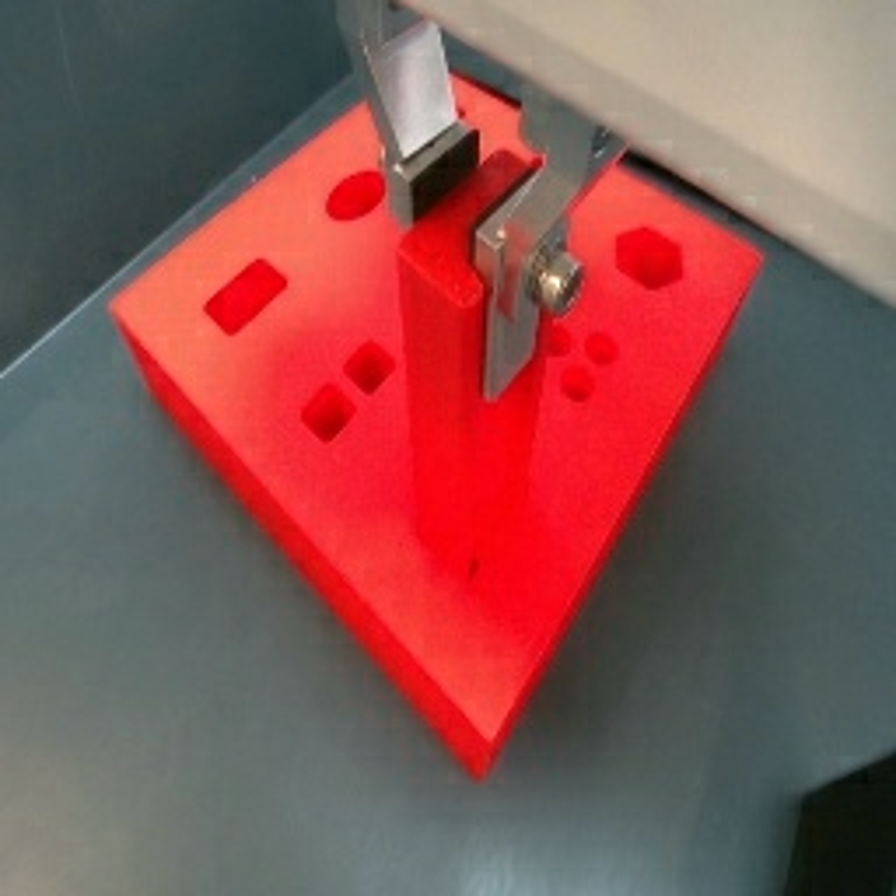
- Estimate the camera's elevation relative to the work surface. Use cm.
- Approx. 22.9 cm
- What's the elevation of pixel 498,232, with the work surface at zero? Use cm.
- Approx. 15.5 cm
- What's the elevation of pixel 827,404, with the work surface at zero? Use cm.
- Approx. 0.0 cm
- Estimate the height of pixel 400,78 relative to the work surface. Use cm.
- Approx. 16.7 cm
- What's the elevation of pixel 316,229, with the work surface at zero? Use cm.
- Approx. 5.0 cm
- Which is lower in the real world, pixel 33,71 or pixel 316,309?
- Pixel 316,309
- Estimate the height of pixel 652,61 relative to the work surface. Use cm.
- Approx. 19.6 cm
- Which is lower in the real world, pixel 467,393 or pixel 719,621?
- Pixel 719,621
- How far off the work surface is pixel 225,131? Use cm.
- Approx. 2.1 cm
